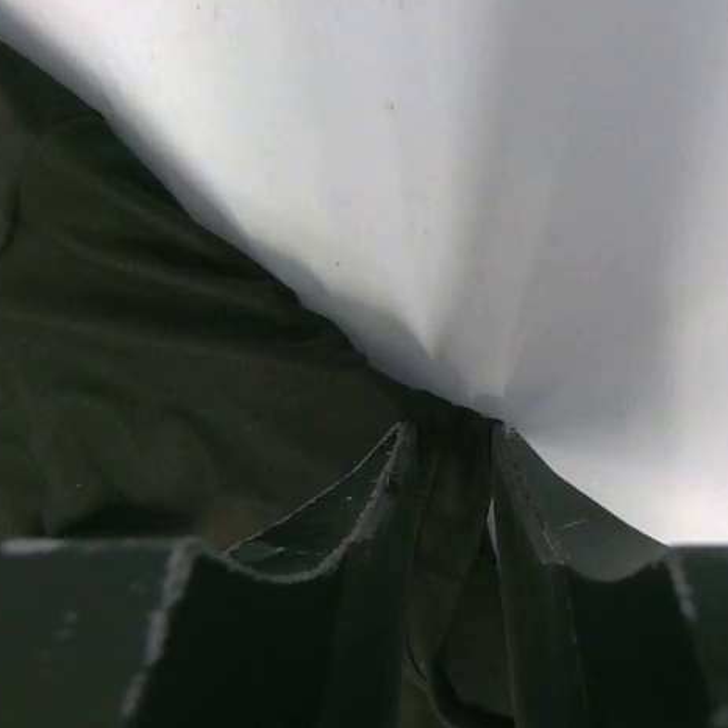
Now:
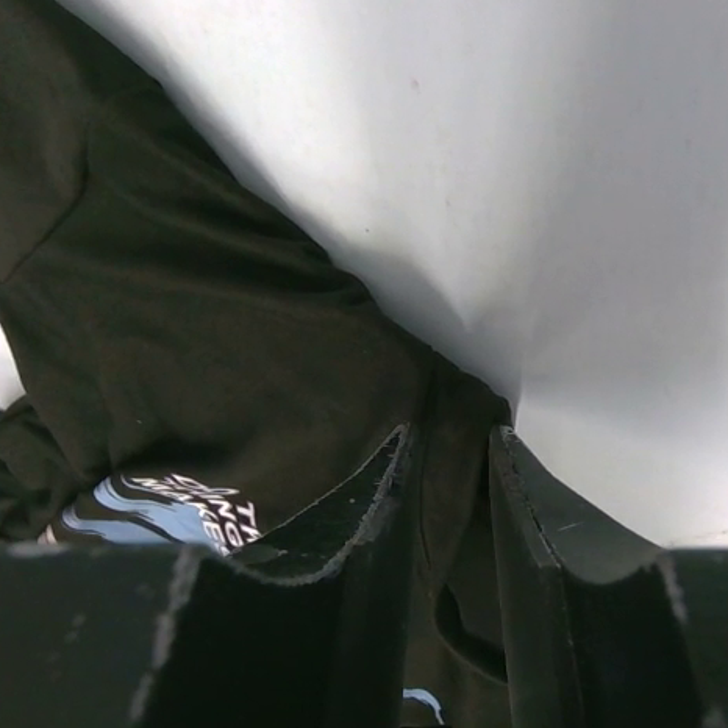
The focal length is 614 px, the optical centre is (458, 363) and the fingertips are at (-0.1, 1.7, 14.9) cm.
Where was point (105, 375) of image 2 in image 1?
[38, 436]
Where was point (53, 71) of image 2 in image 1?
out of view
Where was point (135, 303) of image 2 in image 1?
[73, 356]
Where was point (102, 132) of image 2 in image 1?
[37, 169]
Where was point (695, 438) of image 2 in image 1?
[691, 459]
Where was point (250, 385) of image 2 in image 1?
[210, 437]
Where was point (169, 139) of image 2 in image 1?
[116, 175]
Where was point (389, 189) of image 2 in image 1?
[362, 219]
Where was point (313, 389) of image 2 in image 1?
[282, 439]
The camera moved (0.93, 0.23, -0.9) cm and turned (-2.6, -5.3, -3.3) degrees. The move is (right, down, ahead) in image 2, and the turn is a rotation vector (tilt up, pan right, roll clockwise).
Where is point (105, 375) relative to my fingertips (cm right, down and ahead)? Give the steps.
In image 1: (38, 436)
Lens distortion: small, but there's too little parallax to triangulate reliably
Estimated depth ≈ 22.2 cm
Right of the camera ≈ -12.9 cm
Down from the camera ≈ 0.5 cm
Offset = (right, down, depth) - fingertips = (-12.9, 0.5, 22.2) - (-0.1, 1.7, 14.9) = (-12.8, -1.2, 7.3) cm
Between the fingers? no
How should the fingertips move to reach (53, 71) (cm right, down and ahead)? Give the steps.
In image 1: out of view, so can't triangulate
Estimated depth ≈ 15.0 cm
Right of the camera ≈ -10.1 cm
Down from the camera ≈ -7.3 cm
Offset = (right, down, depth) - fingertips = (-10.1, -7.3, 15.0) - (-0.1, 1.7, 14.9) = (-10.0, -9.0, 0.1) cm
Between the fingers? no
